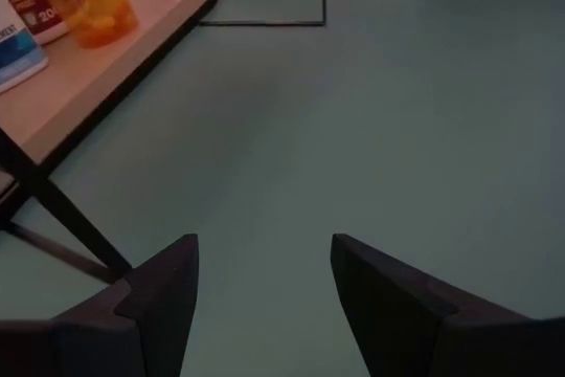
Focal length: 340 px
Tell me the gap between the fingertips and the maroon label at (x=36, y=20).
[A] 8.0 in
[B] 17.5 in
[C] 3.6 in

A

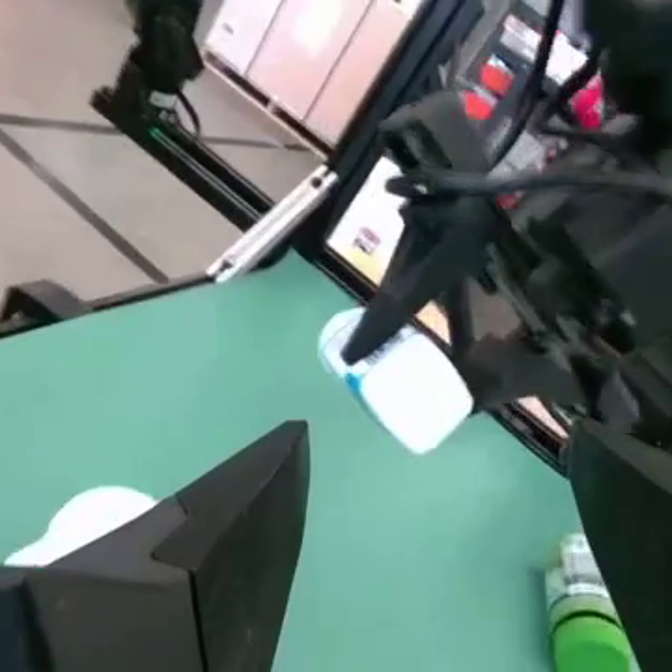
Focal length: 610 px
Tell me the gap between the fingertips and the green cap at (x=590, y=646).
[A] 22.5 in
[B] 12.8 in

B

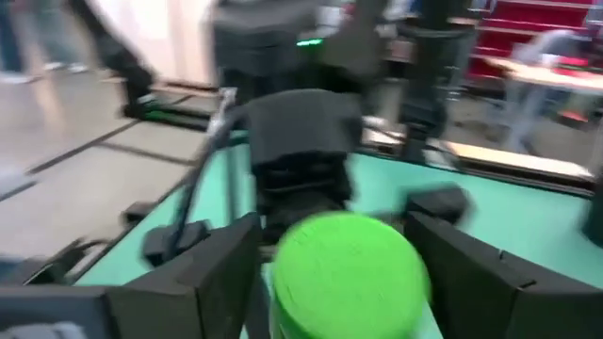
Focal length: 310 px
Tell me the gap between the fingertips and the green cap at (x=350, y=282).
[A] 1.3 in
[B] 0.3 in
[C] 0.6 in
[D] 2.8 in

A

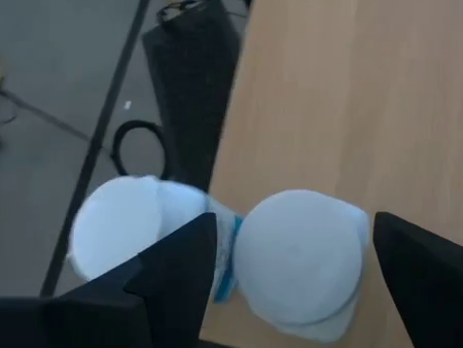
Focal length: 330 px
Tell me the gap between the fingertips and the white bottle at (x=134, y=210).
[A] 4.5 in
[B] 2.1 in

B

